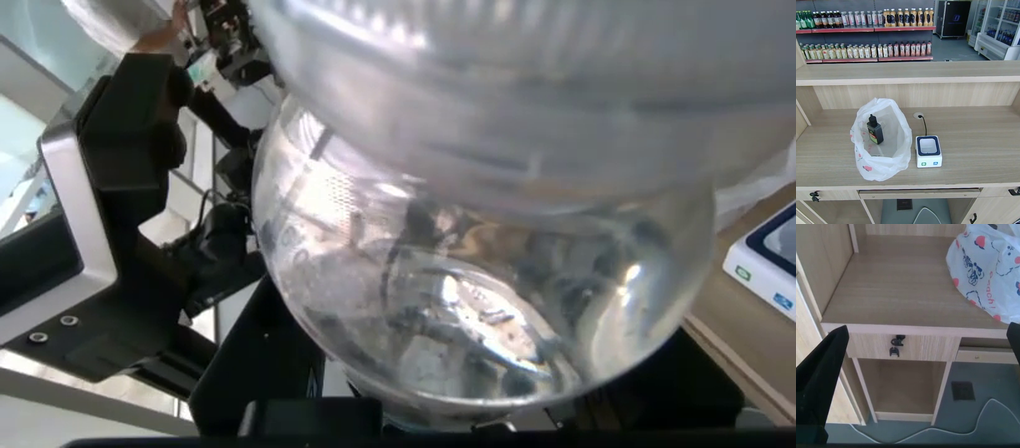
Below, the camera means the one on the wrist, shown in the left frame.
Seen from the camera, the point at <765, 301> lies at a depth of 47 cm.
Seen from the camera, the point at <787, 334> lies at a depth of 45 cm.
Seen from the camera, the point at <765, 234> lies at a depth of 45 cm.
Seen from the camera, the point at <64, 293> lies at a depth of 20 cm.
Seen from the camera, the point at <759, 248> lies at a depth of 45 cm.
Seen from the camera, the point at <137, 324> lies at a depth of 24 cm.
